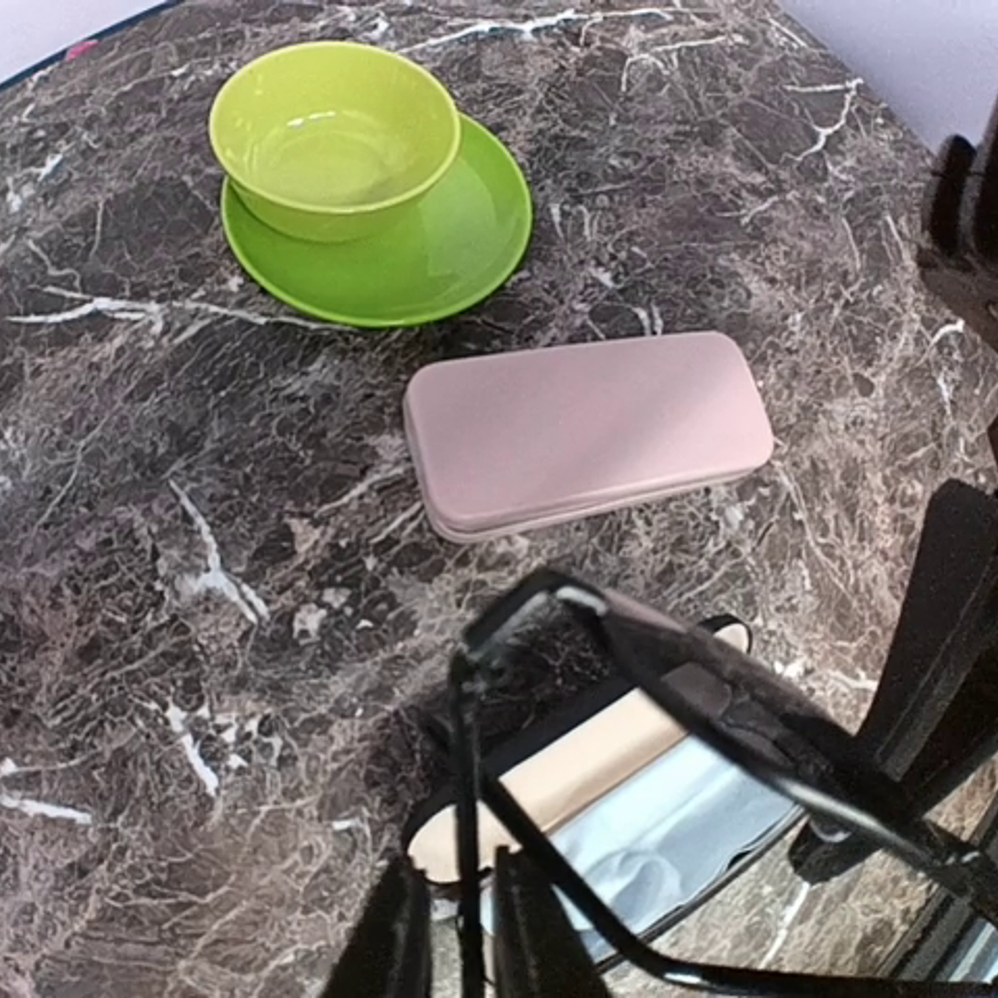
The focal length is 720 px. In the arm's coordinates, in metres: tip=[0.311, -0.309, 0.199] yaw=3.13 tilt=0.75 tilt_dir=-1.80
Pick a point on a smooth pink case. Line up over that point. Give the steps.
Smooth pink case: pixel (531, 437)
Going straight down, the gripper lands at: (369, 779)
Offset right in the picture ≈ 0.060 m
Offset up in the picture ≈ 0.133 m
Picture right, in the arm's axes = (cos(yaw), sin(yaw)) = (cos(3.13), sin(3.13)) = (-1.000, 0.012)
Picture up, in the arm's axes = (-sin(yaw), cos(yaw)) = (-0.012, -1.000)
Move = offset right · picture right + offset up · picture up = 0.060 · (-1.000, 0.012) + 0.133 · (-0.012, -1.000) = (-0.062, -0.132) m
Goal = tip + move = (0.311, -0.309) + (-0.062, -0.132) = (0.249, -0.441) m
Length of the move = √((-0.062)² + (-0.132)²) = 0.146 m
Lined up already (within 0.02 m)? 0.146 ≥ 0.02, so no
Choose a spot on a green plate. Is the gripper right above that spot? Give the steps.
Green plate: pixel (448, 254)
Going straight down, the gripper lands at: (369, 779)
Offset right in the picture ≈ 0.032 m
Offset up in the picture ≈ 0.234 m
Picture right, in the arm's axes = (cos(yaw), sin(yaw)) = (cos(3.13), sin(3.13)) = (-1.000, 0.012)
Picture up, in the arm's axes = (-sin(yaw), cos(yaw)) = (-0.012, -1.000)
Move = offset right · picture right + offset up · picture up = 0.032 · (-1.000, 0.012) + 0.234 · (-0.012, -1.000) = (-0.035, -0.234) m
Goal = tip + move = (0.311, -0.309) + (-0.035, -0.234) = (0.276, -0.543) m
Length of the move = √((-0.035)² + (-0.234)²) = 0.237 m
Lined up (within 0.02 m)? 0.237 ≥ 0.02, so no
